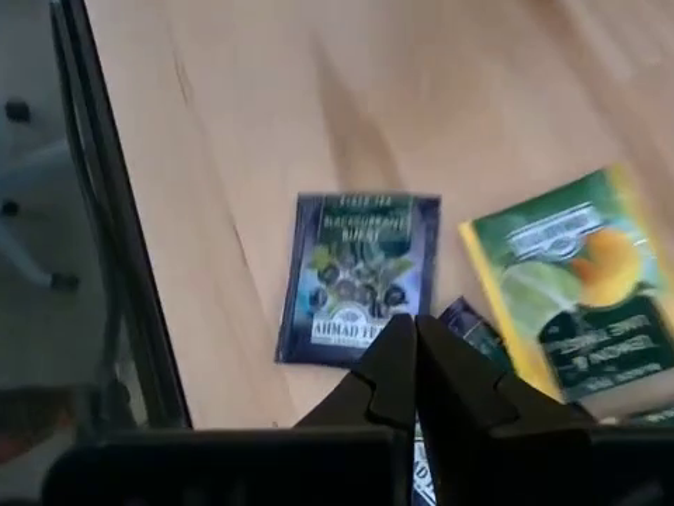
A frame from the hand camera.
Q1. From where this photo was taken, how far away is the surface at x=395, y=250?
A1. 188 millimeters

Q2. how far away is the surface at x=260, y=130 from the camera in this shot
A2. 227 millimeters

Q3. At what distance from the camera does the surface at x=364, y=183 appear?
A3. 201 millimeters

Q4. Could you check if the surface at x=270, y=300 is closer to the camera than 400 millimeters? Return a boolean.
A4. true

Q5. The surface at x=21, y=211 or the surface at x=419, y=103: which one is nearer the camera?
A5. the surface at x=419, y=103

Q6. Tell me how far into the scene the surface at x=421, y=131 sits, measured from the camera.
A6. 196 millimeters

